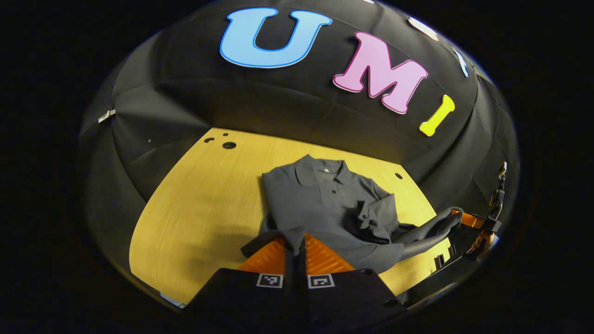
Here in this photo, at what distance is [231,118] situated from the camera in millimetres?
533

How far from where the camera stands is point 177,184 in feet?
1.04

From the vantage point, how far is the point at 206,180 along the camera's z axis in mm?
369

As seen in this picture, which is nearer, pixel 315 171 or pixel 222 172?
pixel 222 172

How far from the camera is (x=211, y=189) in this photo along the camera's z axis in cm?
35.0

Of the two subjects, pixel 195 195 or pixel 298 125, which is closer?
pixel 195 195

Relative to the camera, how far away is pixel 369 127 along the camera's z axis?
1.854 ft

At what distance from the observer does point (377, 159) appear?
0.75 m

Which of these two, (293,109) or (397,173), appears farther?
(397,173)

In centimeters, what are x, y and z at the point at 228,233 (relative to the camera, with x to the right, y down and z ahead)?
(-14.7, 15.3, 26.9)

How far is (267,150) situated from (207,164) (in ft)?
0.76

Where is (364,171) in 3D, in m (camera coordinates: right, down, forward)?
(0.300, 0.002, 0.613)

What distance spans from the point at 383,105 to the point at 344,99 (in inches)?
6.71

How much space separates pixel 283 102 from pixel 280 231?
1.611 ft

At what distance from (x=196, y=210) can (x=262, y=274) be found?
31.3cm

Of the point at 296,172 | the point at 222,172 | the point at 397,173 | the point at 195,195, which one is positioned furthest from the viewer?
the point at 397,173

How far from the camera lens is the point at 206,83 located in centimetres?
36.5

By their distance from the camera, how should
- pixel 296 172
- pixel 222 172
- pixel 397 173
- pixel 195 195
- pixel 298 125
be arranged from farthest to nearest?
pixel 397 173, pixel 298 125, pixel 296 172, pixel 222 172, pixel 195 195

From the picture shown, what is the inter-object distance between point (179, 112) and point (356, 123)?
2.436 feet

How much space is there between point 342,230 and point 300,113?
1.541 feet

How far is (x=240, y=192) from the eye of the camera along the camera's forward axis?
37.0 centimetres

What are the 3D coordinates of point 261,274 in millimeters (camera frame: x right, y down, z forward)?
(-20, 69, 65)

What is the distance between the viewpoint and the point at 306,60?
0.34 meters
